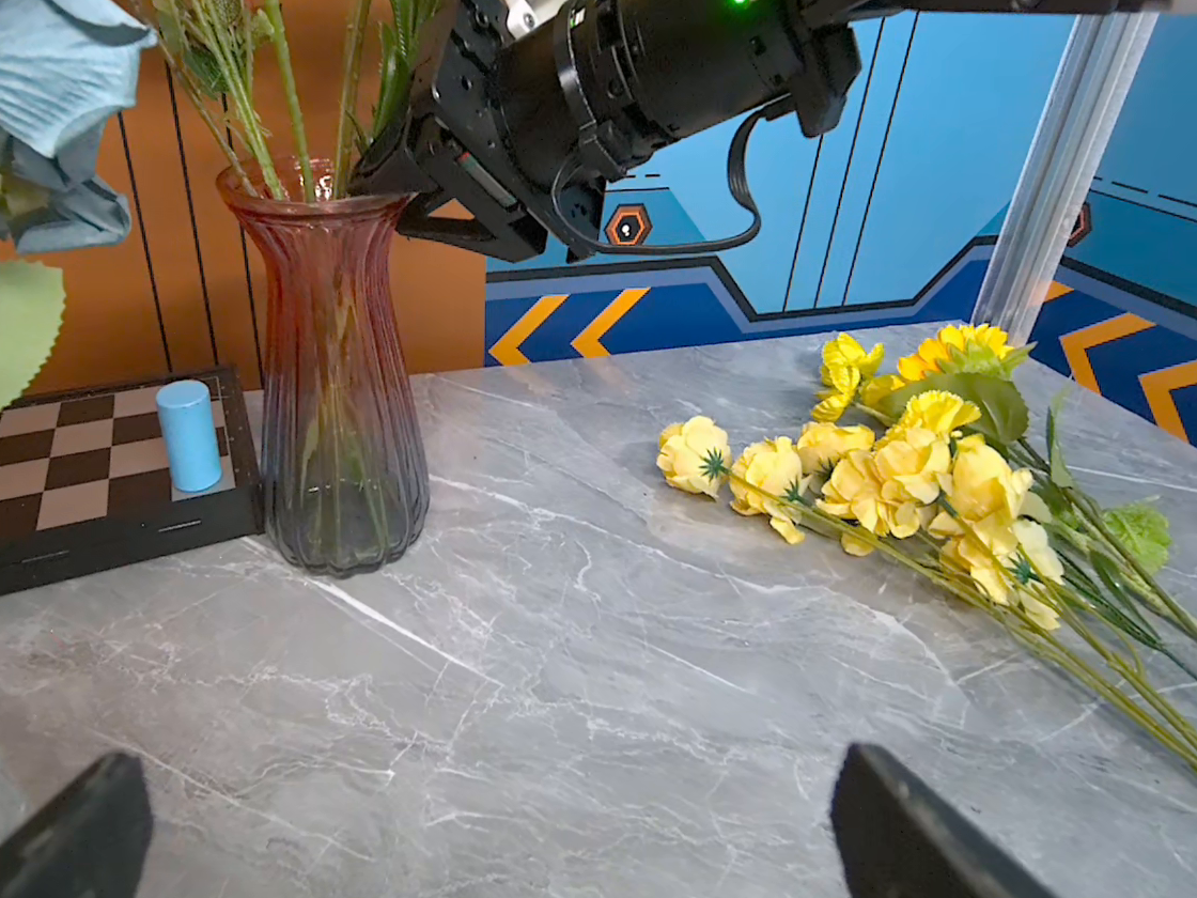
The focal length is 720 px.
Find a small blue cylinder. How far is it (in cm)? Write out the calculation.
Location: (187, 399)
Opposite edges: (180, 382), (201, 491)
Size in the image = sqrt((201 - 180)^2 + (491 - 382)^2) = 111 px
Real size: about 6.4 cm
Depth = focal length * real size / size in the image = 720 * 6.4 / 111 = 41.5 cm
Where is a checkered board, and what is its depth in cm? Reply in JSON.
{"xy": [44, 496], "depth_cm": 43.0}
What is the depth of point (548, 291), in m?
0.664
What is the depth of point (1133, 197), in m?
0.674
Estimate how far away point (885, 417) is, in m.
0.551
